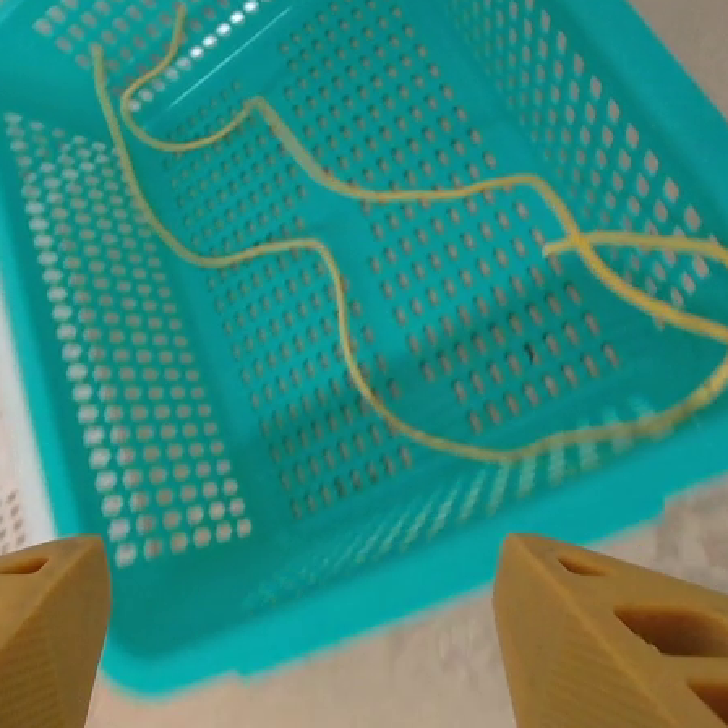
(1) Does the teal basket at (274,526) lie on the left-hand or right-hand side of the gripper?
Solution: left
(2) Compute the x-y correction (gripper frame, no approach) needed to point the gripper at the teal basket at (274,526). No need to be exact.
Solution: left 1 cm; down 16 cm
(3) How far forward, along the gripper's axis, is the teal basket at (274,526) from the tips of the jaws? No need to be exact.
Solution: 17 cm
